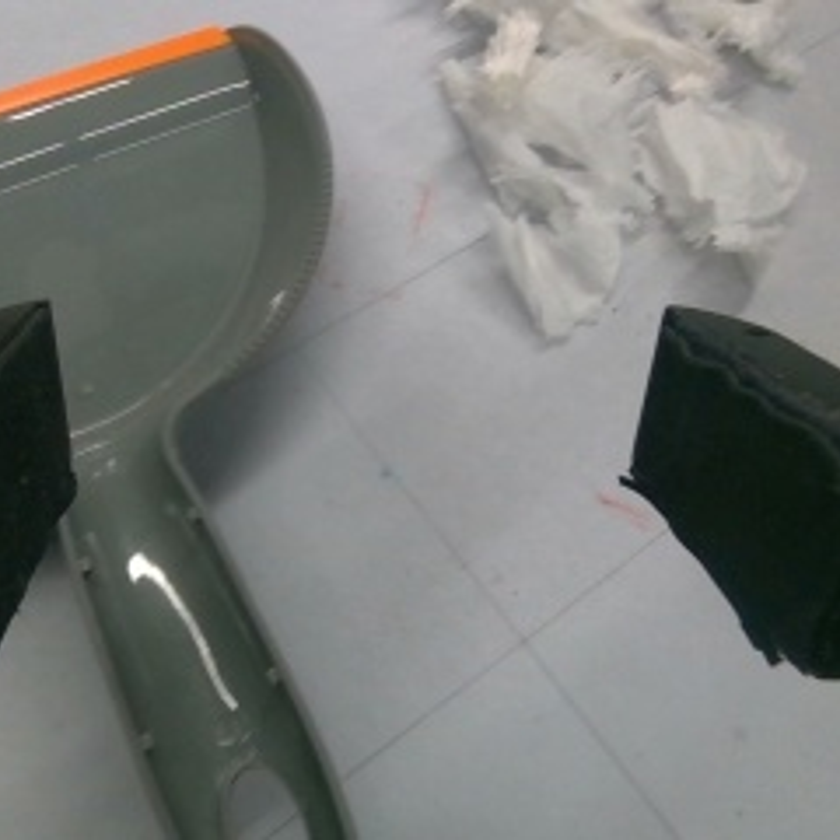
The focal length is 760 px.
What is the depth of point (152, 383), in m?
0.192
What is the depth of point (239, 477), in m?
0.182
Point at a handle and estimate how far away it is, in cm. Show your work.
Location: (201, 680)
Edge pixels: (123, 692), (257, 630)
Apparent span = √((257 - 123)² + (692 - 630)²) = 148 px
Real span ≈ 2.9 cm
Depth = focal length × real span / apparent span = 760 × 2.9 / 148 = 14.9 cm
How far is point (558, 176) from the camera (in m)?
0.205
